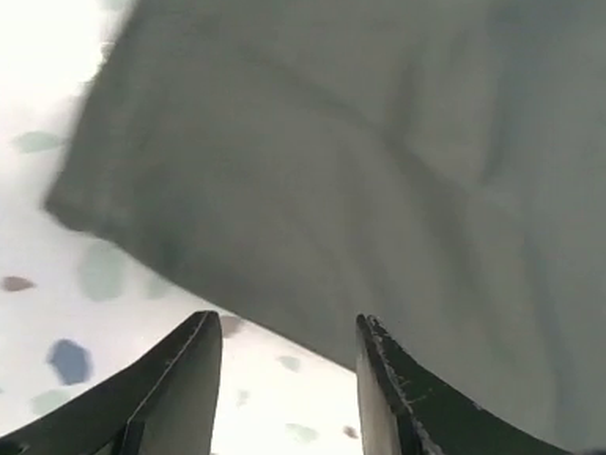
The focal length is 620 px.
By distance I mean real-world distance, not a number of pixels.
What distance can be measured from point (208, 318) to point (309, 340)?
9.5 cm

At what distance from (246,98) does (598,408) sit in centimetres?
20.8

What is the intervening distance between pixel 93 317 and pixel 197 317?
7.9 cm

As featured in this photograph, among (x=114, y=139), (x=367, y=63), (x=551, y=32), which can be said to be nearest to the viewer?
(x=114, y=139)

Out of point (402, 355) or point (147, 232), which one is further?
point (147, 232)

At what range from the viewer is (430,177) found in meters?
0.237

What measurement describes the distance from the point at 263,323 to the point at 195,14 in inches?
4.30

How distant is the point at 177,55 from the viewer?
0.205m

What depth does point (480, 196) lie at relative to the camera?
24.5 centimetres

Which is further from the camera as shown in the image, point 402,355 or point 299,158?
point 299,158

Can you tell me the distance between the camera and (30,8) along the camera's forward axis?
0.626 ft

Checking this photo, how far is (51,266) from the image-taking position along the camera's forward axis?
0.199 m

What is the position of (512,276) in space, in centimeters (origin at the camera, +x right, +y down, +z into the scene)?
(8.7, 2.0, 25.3)

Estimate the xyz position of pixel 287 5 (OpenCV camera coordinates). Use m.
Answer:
(-0.005, -0.078, 0.215)

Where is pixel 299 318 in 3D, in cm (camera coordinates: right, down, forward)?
(-0.1, 3.4, 22.6)

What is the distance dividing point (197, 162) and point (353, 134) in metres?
0.058

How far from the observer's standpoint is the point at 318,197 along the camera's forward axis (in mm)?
224

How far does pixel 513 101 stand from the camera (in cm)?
24.6

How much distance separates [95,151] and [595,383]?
232 millimetres

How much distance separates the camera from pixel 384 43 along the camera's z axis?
22.7 cm

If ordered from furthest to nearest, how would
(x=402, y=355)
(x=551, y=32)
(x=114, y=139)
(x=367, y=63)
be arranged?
(x=551, y=32)
(x=367, y=63)
(x=114, y=139)
(x=402, y=355)

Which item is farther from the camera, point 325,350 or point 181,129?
point 325,350

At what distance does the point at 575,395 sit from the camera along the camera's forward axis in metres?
0.269
